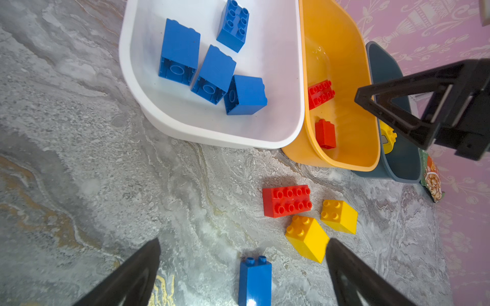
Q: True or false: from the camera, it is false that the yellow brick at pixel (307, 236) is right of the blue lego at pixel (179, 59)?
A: false
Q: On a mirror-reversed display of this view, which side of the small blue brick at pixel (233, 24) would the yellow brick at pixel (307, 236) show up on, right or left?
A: left
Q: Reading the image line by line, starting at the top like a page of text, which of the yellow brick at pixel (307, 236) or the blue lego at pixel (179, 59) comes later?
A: the yellow brick
